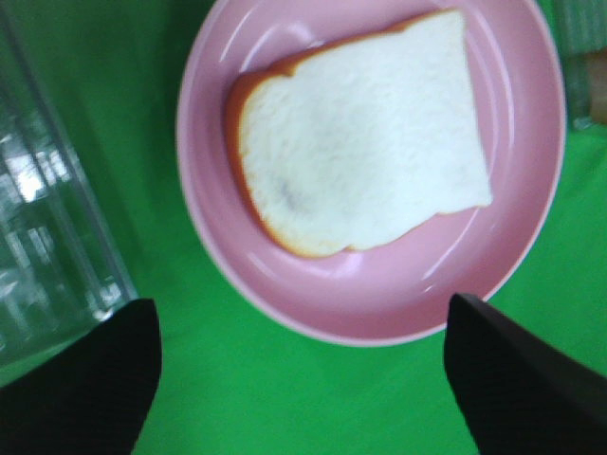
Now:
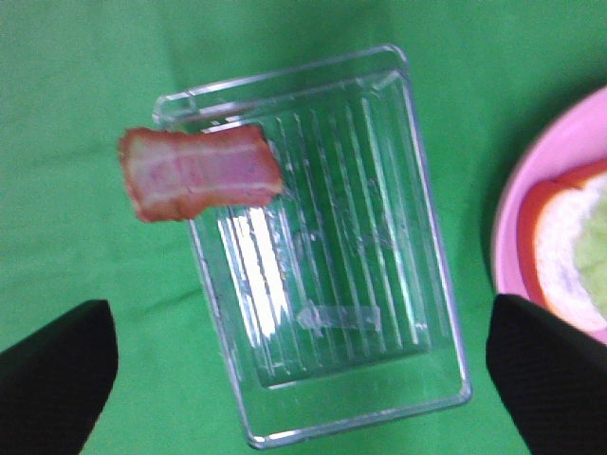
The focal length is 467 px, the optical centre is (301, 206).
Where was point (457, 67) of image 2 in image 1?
out of view
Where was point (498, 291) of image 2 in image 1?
[195, 220]
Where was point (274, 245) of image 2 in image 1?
out of view
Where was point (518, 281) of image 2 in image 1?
[230, 206]
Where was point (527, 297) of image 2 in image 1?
[247, 227]
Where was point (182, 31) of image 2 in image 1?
out of view
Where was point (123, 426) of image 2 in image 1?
out of view
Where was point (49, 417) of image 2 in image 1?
on the gripper
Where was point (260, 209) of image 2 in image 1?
out of view
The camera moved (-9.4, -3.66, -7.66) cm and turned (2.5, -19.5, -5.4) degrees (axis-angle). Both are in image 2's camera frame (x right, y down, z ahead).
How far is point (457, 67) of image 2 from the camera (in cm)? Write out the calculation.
In image 1: out of view, so can't triangulate
Depth ≈ 28.7 cm
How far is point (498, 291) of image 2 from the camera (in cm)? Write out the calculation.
In image 1: (195, 220)
Lens distortion: small
Without the rotation = (195, 220) rotated by (-2.5, 19.5, 5.4) degrees = (354, 238)
Shift in x = 354 - 498 = -144 px
Pixels from centre = 354 - 301 = 53 px
Depth = (focal length × move right - pixels from centre × move ahead) / shift = (467 × (-9.4) - 53 × (-7.66)) / (-144) = (-4389.8 - (-405.98)) / (-144) = -3983.82 / (-144) = 27.7 cm
